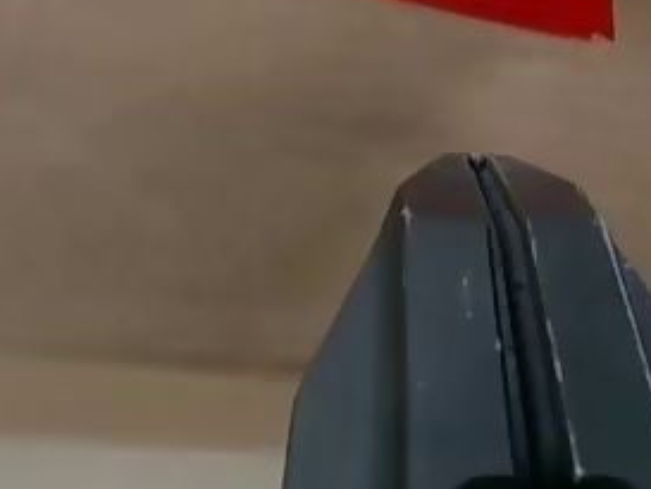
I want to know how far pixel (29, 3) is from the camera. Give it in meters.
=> approximately 0.110 m
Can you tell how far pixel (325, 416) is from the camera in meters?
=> approximately 0.064 m
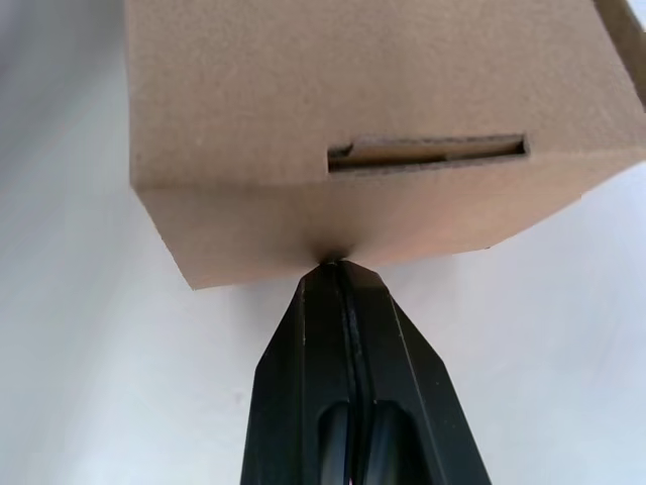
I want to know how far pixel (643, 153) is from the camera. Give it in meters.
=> approximately 0.065 m
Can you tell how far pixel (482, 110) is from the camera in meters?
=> approximately 0.061 m
